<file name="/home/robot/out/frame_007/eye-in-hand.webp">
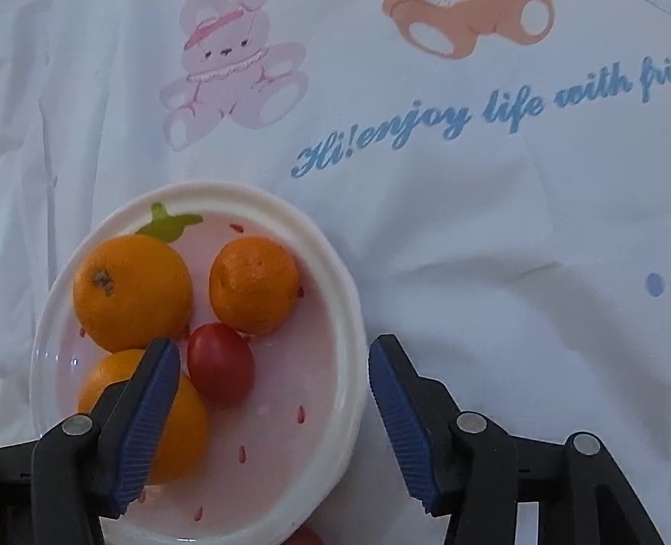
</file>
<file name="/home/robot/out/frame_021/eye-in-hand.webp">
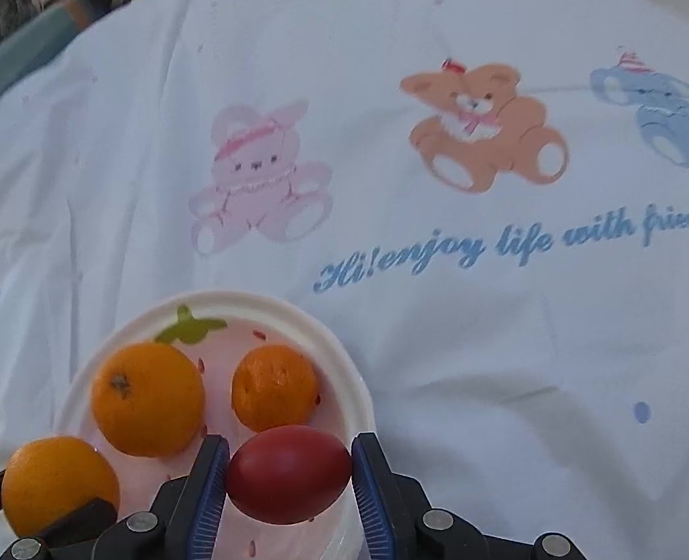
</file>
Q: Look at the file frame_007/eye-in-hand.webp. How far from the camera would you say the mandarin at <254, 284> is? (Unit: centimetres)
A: About 17.0 centimeters
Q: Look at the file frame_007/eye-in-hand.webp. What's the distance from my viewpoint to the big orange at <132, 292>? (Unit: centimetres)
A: About 17.2 centimeters
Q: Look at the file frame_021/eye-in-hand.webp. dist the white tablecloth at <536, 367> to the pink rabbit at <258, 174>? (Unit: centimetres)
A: About 22.6 centimeters
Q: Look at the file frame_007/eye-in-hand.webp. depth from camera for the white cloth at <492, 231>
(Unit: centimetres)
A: About 16.6 centimeters
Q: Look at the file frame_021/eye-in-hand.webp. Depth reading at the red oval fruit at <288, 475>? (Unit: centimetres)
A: About 9.6 centimeters
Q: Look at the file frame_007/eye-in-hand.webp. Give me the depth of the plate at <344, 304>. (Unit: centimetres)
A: About 16.8 centimeters
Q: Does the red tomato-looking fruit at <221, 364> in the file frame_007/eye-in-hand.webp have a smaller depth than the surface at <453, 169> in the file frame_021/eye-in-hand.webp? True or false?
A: True
